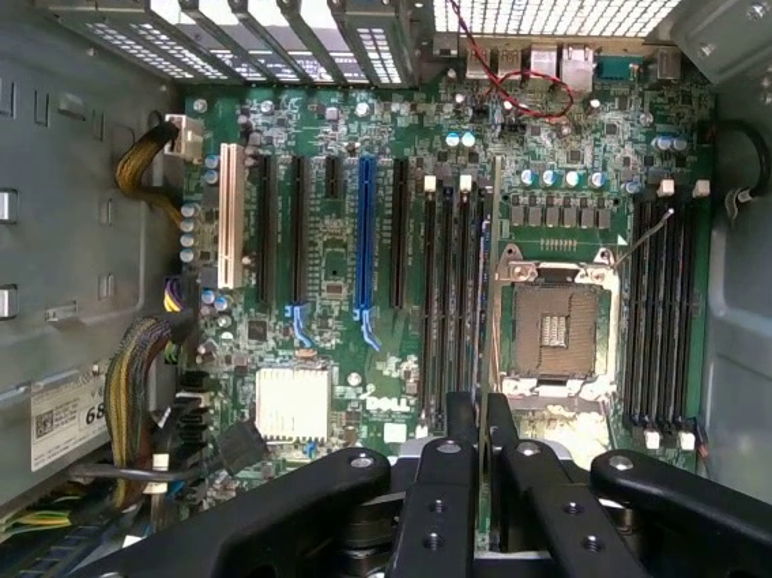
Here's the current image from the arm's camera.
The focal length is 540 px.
Ignoring the half of the frame that the square processor socket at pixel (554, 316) is in, which half remains to look at, left or right? Answer: Left.
Nudging the square processor socket so it sits further from the image's vertical centre line means moving it which way, left or right? Answer: Right.
